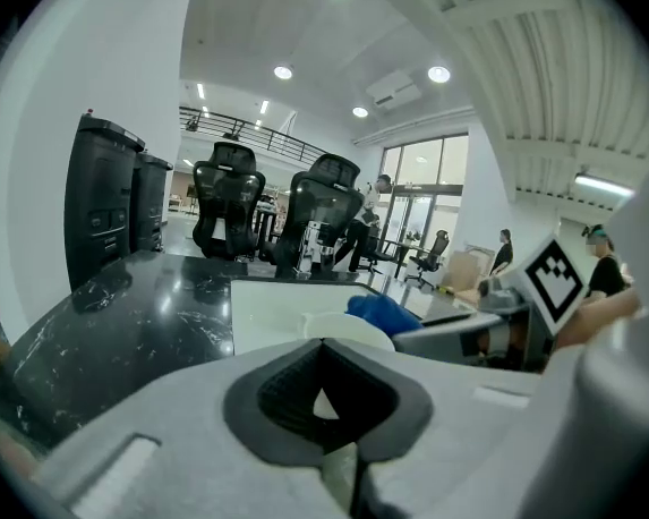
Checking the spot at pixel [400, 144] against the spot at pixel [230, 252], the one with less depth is the spot at pixel [230, 252].
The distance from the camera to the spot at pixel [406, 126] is 437 cm.
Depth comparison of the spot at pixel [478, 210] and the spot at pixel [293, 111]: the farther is the spot at pixel [293, 111].
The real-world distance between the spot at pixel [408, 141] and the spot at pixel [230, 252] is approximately 678 cm.
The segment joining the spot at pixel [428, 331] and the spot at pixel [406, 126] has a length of 660 cm.
